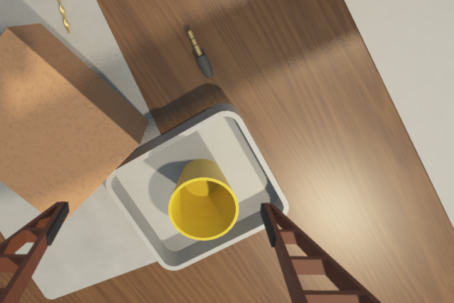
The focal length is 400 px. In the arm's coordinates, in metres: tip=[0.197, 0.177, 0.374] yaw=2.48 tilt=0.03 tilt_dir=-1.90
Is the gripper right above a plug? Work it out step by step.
Plug: at (201, 57)
Spot straight below the gripper: (182, 83)
Gap right in the picture ~ 0.021 m
Gap up in the picture ~ 0.030 m
Picture right, in the arm's axes = (cos(yaw), sin(yaw)) = (cos(2.48), sin(2.48)) = (-0.789, 0.614)
Picture up, in the arm's axes = (-sin(yaw), cos(yaw)) = (-0.614, -0.789)
Move = gap right * picture right + gap up * picture up = 0.021 * (-0.789, 0.614) + 0.030 * (-0.614, -0.789) = (-0.035, -0.011) m
Target = tip + move = (0.197, 0.177) + (-0.035, -0.011) = (0.162, 0.166) m
Distance to move = sqrt((-0.035)**2 + (-0.011)**2) = 0.037 m
Lined up (within 0.02 m)? 0.037 >= 0.02, so no
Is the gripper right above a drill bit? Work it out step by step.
Drill bit: at (64, 16)
Spot straight below the gripper: (182, 83)
Gap right in the picture ~ -0.125 m
Gap up in the picture ~ 0.071 m
Picture right, in the arm's axes = (cos(yaw), sin(yaw)) = (cos(2.48), sin(2.48)) = (-0.789, 0.614)
Picture up, in the arm's axes = (-sin(yaw), cos(yaw)) = (-0.614, -0.789)
Move = gap right * picture right + gap up * picture up = -0.125 * (-0.789, 0.614) + 0.071 * (-0.614, -0.789) = (0.055, -0.133) m
Target = tip + move = (0.197, 0.177) + (0.055, -0.133) = (0.252, 0.044) m
Distance to move = sqrt(0.055**2 + (-0.133)**2) = 0.144 m
Lined up (within 0.02 m)? 0.144 >= 0.02, so no
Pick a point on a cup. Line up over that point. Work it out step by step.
Cup: at (203, 202)
Spot straight below the gripper: (182, 83)
Gap right in the picture ~ 0.026 m
Gap up in the picture ~ -0.141 m
Picture right, in the arm's axes = (cos(yaw), sin(yaw)) = (cos(2.48), sin(2.48)) = (-0.789, 0.614)
Picture up, in the arm's axes = (-sin(yaw), cos(yaw)) = (-0.614, -0.789)
Move = gap right * picture right + gap up * picture up = 0.026 * (-0.789, 0.614) + (-0.141) * (-0.614, -0.789) = (0.066, 0.127) m
Target = tip + move = (0.197, 0.177) + (0.066, 0.127) = (0.263, 0.304) m
Distance to move = sqrt(0.066**2 + 0.127**2) = 0.143 m
Lined up before the move (within 0.02 m)? 0.143 >= 0.02, so no
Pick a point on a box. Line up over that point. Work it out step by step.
Box: at (41, 119)
Spot straight below the gripper: (182, 83)
Gap right in the picture ~ -0.132 m
Gap up in the picture ~ -0.021 m
Picture right, in the arm's axes = (cos(yaw), sin(yaw)) = (cos(2.48), sin(2.48)) = (-0.789, 0.614)
Picture up, in the arm's axes = (-sin(yaw), cos(yaw)) = (-0.614, -0.789)
Move = gap right * picture right + gap up * picture up = -0.132 * (-0.789, 0.614) + (-0.021) * (-0.614, -0.789) = (0.117, -0.064) m
Target = tip + move = (0.197, 0.177) + (0.117, -0.064) = (0.314, 0.113) m
Distance to move = sqrt(0.117**2 + (-0.064)**2) = 0.133 m
Lined up before the move (within 0.02 m)? 0.133 >= 0.02, so no
